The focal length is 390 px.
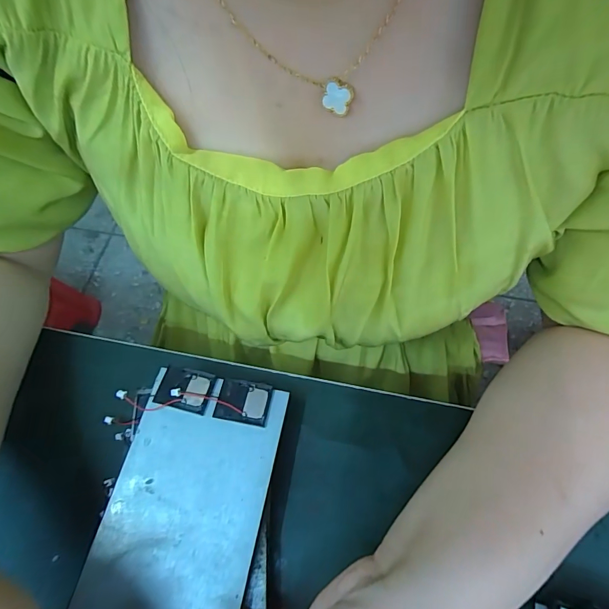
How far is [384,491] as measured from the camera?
229 millimetres

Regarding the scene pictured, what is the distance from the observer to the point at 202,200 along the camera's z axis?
0.193 m

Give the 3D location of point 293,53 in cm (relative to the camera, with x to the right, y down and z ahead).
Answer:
(-0.3, -10.2, 16.5)

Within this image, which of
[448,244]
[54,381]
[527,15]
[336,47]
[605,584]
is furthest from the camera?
[54,381]

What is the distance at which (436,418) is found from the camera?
0.243 meters

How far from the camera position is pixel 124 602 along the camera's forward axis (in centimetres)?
19.0

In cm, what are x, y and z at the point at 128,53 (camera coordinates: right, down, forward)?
(-7.1, -10.2, 17.0)

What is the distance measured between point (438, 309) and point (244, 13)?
0.157 m

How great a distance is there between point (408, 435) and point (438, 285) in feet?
0.344

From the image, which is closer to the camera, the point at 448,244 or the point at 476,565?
the point at 476,565

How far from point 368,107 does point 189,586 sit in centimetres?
23.9

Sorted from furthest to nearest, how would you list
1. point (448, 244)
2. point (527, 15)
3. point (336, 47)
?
point (448, 244), point (336, 47), point (527, 15)

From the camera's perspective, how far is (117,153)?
0.656 ft

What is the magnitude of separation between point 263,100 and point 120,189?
0.088m

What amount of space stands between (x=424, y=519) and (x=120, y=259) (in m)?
1.224

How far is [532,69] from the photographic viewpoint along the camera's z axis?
0.133 m

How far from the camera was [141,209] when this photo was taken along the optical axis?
0.211 meters

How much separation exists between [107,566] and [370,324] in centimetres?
17.9

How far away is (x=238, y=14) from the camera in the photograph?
0.533 ft

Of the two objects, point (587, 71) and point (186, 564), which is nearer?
point (587, 71)

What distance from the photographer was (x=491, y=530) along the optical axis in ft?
0.505

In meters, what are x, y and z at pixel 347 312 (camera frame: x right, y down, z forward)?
(0.024, 0.005, 0.210)

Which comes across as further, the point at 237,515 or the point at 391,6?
the point at 237,515
